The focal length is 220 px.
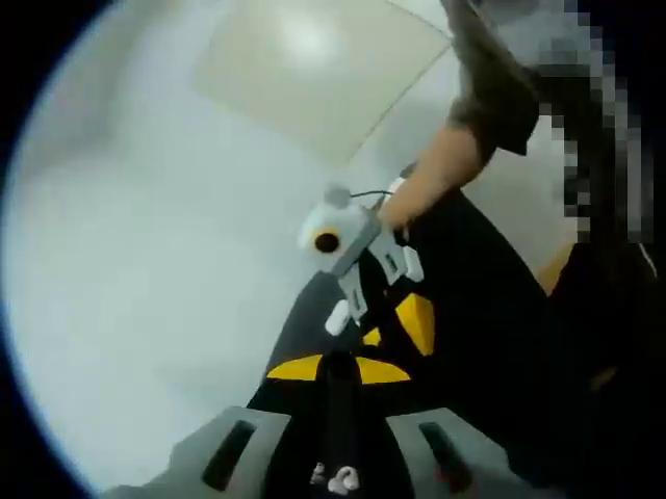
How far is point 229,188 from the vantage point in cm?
70.9

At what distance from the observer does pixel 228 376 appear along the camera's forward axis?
0.52 m

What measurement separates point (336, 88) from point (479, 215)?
1.832 ft

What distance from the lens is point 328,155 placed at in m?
0.61

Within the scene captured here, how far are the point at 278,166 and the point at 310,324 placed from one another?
493 millimetres

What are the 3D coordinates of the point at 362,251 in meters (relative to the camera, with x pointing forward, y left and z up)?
(0.231, -0.024, 0.006)

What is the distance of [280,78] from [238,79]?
0.16 m

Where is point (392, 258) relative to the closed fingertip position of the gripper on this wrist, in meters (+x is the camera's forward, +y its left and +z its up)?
(0.073, -0.051, 0.049)

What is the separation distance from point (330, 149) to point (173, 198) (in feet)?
2.41

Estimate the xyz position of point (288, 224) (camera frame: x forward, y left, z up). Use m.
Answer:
(0.751, 0.178, 0.114)

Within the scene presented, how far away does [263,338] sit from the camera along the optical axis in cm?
68.2

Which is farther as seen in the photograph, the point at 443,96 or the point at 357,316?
the point at 443,96

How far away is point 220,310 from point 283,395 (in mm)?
701

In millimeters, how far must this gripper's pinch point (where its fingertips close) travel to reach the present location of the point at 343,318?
202

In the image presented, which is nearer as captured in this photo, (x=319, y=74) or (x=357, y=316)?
(x=357, y=316)

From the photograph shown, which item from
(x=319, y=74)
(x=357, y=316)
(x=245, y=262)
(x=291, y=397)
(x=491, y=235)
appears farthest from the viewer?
(x=245, y=262)

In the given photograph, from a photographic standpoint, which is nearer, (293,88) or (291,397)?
(291,397)

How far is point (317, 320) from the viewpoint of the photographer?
0.46 m

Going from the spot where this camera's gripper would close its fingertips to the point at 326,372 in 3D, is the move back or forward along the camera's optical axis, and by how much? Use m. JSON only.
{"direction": "back", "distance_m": 0.020}

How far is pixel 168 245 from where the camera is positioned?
0.64 metres

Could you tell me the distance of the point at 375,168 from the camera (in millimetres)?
613

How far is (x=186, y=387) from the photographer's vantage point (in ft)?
1.38

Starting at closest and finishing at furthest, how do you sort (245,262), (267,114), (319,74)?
(319,74) < (267,114) < (245,262)

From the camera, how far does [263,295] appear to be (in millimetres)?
792

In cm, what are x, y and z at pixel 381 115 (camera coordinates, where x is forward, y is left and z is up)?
(53.0, -11.9, 40.3)

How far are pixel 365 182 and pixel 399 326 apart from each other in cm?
55.4

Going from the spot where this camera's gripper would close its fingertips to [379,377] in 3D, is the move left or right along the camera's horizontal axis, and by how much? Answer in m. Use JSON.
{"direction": "right", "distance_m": 0.020}
